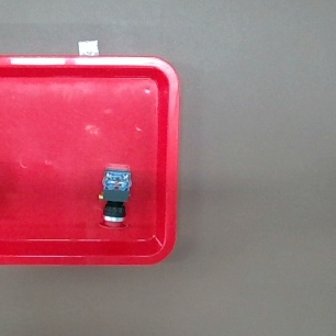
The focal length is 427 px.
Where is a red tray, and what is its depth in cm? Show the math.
Position in the image: (41, 97)
Opposite edges: (42, 56), (42, 264)
Apparent span = 264 - 56 = 208 px
Real span ≈ 26.0 cm
Distance = focal length × real span / apparent span = 427 × 26.0 / 208 = 53.4 cm
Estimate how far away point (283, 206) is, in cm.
57.3
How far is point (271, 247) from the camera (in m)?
0.584
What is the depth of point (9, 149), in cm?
55.2
